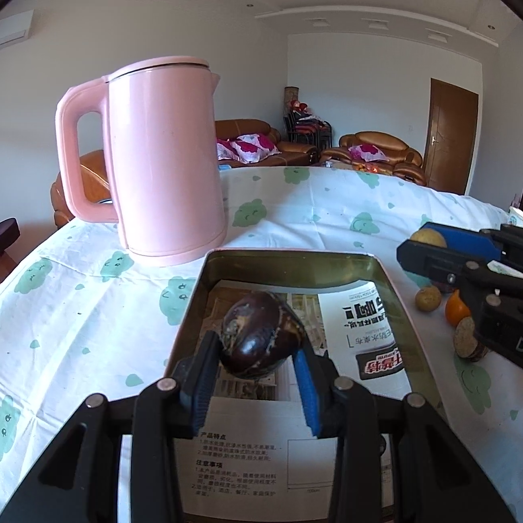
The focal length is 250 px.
In reality, the dark purple wrinkled fruit is 39 mm wide.
Between the dark purple wrinkled fruit and the white patterned tablecloth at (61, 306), the object deeper in the scene is the white patterned tablecloth.
The estimated depth of the tall pink kettle from the camera is 216 mm.
From the viewpoint of this photo, the paper-lined metal tin is 167 mm away.
